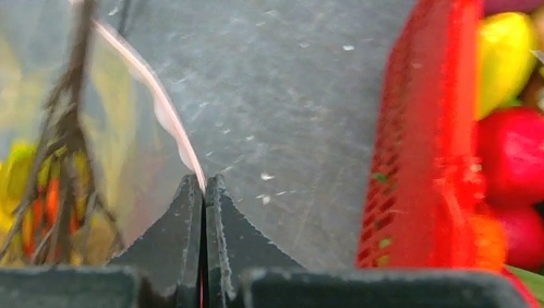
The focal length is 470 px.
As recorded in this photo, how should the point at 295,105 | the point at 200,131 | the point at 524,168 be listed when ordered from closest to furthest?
1. the point at 524,168
2. the point at 200,131
3. the point at 295,105

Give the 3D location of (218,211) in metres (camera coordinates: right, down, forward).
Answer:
(-0.013, 0.013, 0.108)

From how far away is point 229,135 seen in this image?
0.505 meters

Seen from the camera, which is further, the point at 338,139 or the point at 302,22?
the point at 302,22

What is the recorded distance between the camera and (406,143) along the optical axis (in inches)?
15.90

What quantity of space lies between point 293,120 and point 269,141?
0.127ft

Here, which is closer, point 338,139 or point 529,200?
point 529,200

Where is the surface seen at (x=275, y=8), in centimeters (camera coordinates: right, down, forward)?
(0.3, -18.3, 58.8)

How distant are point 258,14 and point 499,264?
40.3 cm

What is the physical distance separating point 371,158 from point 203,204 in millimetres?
434

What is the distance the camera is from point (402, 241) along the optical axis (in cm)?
35.3

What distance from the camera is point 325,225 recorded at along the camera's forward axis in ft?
1.611

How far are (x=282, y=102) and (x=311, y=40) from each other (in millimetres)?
97

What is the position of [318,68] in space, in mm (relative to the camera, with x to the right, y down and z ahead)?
(54, -102, 566)

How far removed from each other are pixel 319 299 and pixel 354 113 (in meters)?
0.528

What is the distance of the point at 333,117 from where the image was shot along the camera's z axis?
54.2cm

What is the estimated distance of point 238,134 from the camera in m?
0.508

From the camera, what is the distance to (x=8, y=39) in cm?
15.1

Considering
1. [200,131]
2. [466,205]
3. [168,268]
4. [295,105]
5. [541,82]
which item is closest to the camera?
[168,268]

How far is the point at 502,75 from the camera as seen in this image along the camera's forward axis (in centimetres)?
35.0

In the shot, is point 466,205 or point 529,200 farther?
point 529,200

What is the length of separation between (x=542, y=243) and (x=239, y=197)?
0.258 metres

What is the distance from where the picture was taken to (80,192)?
0.158 m
